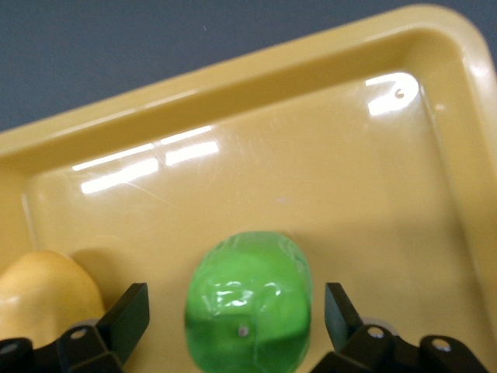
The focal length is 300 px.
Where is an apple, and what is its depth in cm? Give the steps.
Pixel: (248, 299)
Opposite edges: (186, 302), (311, 302)
Size in the image = 311 - 186 = 125 px
Real size ~ 5.6 cm
Distance from the camera = focal length * real size / size in the image = 300 * 5.6 / 125 = 13.4 cm
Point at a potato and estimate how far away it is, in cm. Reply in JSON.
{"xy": [43, 299], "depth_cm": 15.5}
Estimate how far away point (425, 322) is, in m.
0.18
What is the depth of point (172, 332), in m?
0.20
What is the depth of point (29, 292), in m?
0.15
